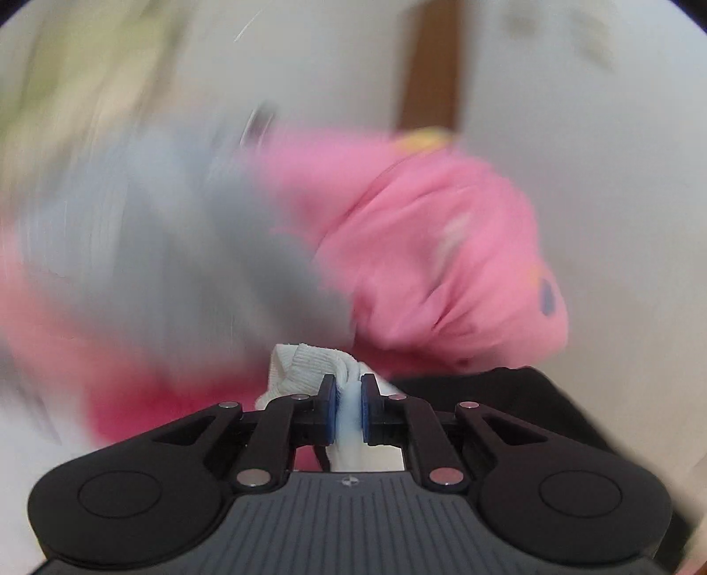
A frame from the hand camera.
Need depth of the spot at (233, 46) from the camera. 62.9 inches.
Depth of the spot at (208, 276) from the viewer? 10.2 inches.
Range to the spot at (627, 285)? 28.8 inches.
Looking at this photo, what's the depth of the spot at (318, 164)? 11.7 inches.
